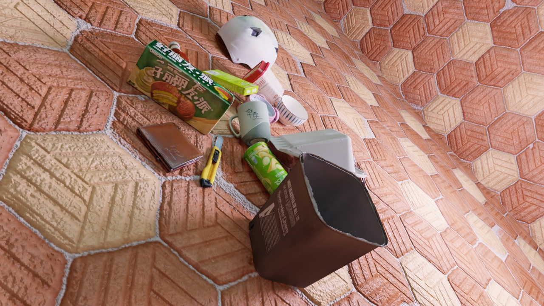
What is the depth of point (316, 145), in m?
1.04
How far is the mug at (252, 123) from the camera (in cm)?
108.2
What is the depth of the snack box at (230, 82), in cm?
118.7
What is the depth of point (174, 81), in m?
0.93
